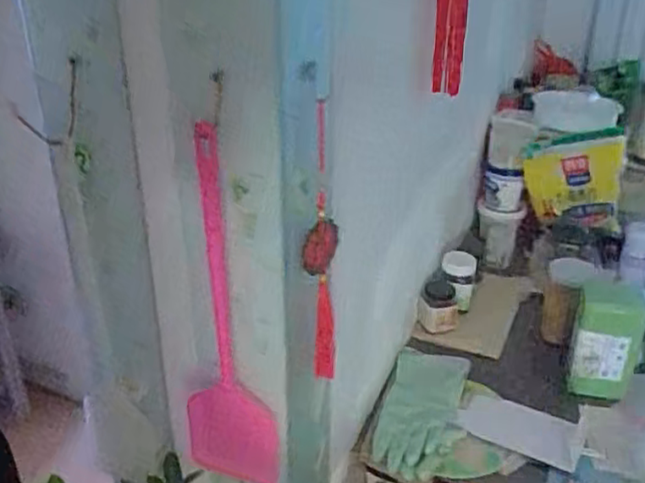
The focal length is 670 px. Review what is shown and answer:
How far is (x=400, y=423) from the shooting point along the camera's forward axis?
1077 millimetres

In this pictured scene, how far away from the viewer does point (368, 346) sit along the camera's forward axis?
4.627ft

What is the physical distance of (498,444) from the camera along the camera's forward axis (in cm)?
105.4

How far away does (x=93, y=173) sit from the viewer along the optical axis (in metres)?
0.735

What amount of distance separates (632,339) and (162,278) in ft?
2.613

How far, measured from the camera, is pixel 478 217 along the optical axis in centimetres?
163.5

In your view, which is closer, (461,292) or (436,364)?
(436,364)

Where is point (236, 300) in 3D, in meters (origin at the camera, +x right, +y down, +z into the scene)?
(-0.092, 0.063, 0.717)

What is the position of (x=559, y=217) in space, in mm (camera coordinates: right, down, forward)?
(544, -54, 1544)

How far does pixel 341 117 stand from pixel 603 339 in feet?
1.869

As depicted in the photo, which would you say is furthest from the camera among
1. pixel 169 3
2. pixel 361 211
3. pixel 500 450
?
pixel 361 211

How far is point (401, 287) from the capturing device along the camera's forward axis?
4.431ft

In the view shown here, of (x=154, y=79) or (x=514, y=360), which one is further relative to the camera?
(x=514, y=360)

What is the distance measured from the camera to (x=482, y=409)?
113.0cm

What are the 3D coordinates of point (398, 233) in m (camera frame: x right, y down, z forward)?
(0.150, -0.017, 1.327)

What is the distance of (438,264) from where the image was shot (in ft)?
4.348

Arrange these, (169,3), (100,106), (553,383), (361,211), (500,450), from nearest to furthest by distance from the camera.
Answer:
(169,3) < (100,106) < (500,450) < (553,383) < (361,211)

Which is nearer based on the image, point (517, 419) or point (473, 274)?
point (517, 419)

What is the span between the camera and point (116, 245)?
759 mm

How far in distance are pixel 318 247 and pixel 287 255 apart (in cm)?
3.4

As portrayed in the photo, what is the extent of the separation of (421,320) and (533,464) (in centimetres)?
39.0

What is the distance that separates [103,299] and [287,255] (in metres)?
0.259

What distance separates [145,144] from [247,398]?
30.8 centimetres
